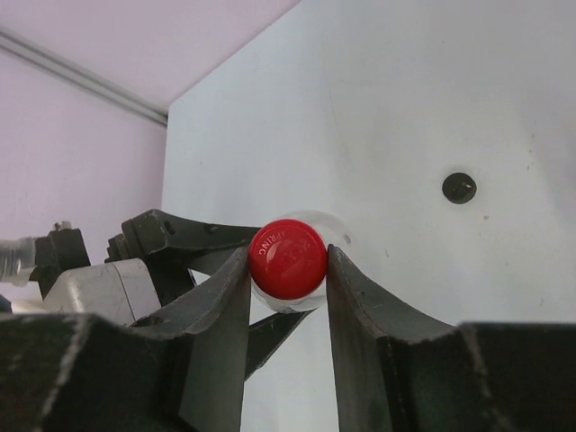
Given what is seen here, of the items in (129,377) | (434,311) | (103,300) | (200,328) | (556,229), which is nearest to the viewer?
(129,377)

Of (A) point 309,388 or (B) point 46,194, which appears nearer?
(A) point 309,388

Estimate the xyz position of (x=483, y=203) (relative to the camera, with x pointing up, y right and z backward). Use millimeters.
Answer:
(14, 184, -336)

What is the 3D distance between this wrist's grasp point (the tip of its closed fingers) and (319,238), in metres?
0.02

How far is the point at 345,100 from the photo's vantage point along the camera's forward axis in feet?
1.58

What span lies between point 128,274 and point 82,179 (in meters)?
0.68

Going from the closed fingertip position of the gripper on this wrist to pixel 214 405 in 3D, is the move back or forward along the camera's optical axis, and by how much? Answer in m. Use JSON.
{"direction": "back", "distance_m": 0.074}

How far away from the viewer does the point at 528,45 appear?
344 mm

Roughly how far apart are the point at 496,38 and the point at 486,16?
0.03 meters

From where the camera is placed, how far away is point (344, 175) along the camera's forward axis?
45.0cm

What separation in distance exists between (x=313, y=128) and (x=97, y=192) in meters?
0.46

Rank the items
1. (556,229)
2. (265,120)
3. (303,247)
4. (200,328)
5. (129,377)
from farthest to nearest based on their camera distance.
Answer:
(265,120)
(556,229)
(303,247)
(200,328)
(129,377)

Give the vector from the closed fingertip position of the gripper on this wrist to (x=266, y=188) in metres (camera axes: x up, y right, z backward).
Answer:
(0.062, -0.037, -0.388)

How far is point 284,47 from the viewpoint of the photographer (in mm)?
598

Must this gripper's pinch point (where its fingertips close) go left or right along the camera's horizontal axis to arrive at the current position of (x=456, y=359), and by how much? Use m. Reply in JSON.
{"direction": "right", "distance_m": 0.020}

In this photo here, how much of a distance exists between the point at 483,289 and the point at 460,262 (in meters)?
0.03

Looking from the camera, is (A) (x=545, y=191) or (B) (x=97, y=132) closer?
(A) (x=545, y=191)

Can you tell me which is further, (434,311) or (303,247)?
(434,311)

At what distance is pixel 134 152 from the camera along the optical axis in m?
0.77

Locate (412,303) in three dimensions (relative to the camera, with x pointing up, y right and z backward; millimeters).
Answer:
(-87, 123, -357)

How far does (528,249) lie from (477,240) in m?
0.04

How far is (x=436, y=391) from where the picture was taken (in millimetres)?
45

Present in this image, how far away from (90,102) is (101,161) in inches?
5.15

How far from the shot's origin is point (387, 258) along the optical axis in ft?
1.26

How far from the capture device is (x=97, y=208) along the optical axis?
2.228ft

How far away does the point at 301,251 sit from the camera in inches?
5.30

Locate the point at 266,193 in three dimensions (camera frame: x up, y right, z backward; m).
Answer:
(0.038, -0.038, -0.535)
